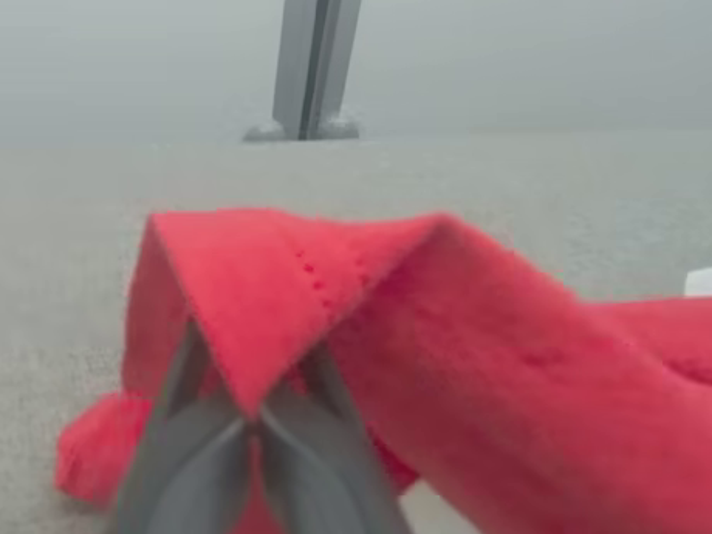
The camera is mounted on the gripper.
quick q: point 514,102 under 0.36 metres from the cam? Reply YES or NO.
NO
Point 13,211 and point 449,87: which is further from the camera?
point 449,87
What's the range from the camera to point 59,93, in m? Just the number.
0.613
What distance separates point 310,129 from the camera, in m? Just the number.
0.732
